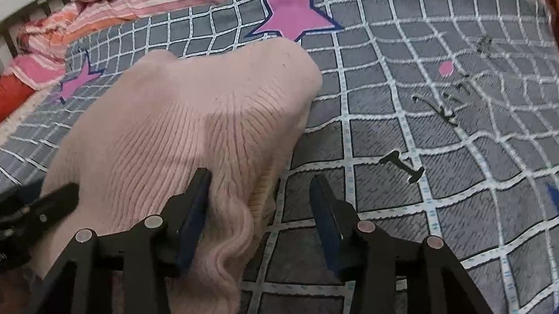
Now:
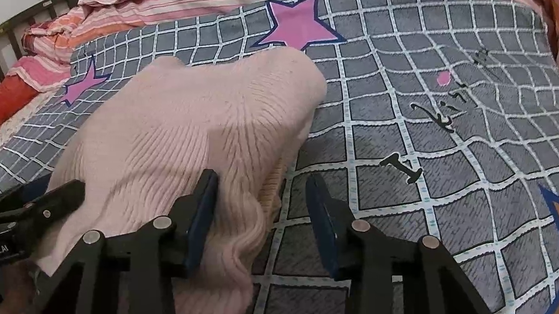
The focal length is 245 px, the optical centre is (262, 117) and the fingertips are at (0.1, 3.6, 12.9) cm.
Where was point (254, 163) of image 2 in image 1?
[242, 166]
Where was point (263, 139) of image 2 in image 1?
[252, 139]
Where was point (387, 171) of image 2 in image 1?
[387, 170]
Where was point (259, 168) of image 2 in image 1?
[247, 171]
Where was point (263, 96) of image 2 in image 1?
[257, 90]
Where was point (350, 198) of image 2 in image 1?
[348, 199]
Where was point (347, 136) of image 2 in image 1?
[345, 131]
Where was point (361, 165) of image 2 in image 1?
[359, 163]
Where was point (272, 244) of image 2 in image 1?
[266, 249]
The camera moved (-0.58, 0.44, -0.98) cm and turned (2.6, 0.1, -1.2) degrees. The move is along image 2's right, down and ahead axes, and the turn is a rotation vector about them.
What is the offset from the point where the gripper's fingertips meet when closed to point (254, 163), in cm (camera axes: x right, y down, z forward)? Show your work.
Same point in image 1: (242, 166)
Lens distortion: small
With the camera's turn undone = (242, 166) rotated by (-2.6, -0.1, 1.2) degrees = (240, 177)
Shift in x = 240 − 254 = -14 px
Pixels from centre = 240 − 262 = -22 px
Depth = (focal length × move right − pixels from centre × move ahead) / shift = (245 × (-0.58) − (-22) × (-0.98)) / (-14) = (-142.1 − 21.56) / (-14) = -163.66 / (-14) = 11.7 cm
Right of the camera = (x − centre x) × depth / focal length = (254 − 262) × 11.7 / 245 = -0.4 cm
Down from the camera = (y − centre y) × depth / focal length = (163 − 117) × 11.7 / 245 = 2.2 cm
Offset = (right, down, depth) − fingertips = (-0.4, 2.2, 11.7) − (0.1, 3.6, 12.9) = (-0.5, -1.4, -1.2) cm
Would the fingertips close on that exact spot? maybe
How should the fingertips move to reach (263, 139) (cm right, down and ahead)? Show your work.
Same point in image 1: (252, 139)
Lens distortion: small
With the camera's turn undone = (252, 139) rotated by (-2.6, -0.1, 1.2) degrees = (251, 150)
Shift in x = 251 − 263 = -12 px
Pixels from centre = 251 − 262 = -11 px
Depth = (focal length × move right − pixels from centre × move ahead) / shift = (245 × (-0.58) − (-11) × (-0.98)) / (-12) = (-142.1 − 10.78) / (-12) = -152.88 / (-12) = 12.7 cm
Right of the camera = (x − centre x) × depth / focal length = (263 − 262) × 12.7 / 245 = 0.1 cm
Down from the camera = (y − centre y) × depth / focal length = (139 − 117) × 12.7 / 245 = 1.1 cm
Offset = (right, down, depth) − fingertips = (0.1, 1.1, 12.7) − (0.1, 3.6, 12.9) = (0.0, -2.5, -0.2) cm
Would the fingertips close on that exact spot? no
